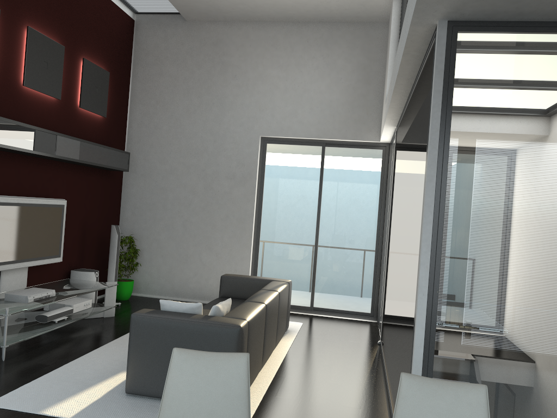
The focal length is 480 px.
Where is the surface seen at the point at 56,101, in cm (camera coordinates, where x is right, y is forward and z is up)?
(-281, 611, 136)

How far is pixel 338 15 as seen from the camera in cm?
714

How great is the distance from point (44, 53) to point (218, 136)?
109 inches

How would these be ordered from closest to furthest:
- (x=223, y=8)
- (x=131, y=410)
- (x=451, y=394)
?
(x=451, y=394) → (x=131, y=410) → (x=223, y=8)

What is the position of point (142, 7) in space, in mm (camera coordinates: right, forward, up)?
(-2175, 7701, 3217)

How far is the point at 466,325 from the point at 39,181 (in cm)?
521

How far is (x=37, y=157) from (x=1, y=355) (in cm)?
236

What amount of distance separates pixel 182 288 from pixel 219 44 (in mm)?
3941

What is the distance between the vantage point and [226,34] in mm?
7680

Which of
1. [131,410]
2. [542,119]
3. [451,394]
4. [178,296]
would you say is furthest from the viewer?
[178,296]

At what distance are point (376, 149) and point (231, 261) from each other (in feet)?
9.29

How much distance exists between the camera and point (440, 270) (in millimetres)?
2722

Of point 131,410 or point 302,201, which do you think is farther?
point 302,201

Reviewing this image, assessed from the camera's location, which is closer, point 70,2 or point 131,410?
point 131,410

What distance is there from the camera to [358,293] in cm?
739

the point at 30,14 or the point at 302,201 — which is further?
the point at 302,201

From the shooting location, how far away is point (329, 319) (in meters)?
7.14

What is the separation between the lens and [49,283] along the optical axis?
19.8ft

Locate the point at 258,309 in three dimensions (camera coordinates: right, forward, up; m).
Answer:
(-0.18, 4.31, -0.90)

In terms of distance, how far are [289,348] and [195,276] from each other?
2700 millimetres

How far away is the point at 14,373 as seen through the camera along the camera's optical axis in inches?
162

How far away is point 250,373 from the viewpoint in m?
4.07

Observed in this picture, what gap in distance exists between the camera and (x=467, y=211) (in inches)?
106
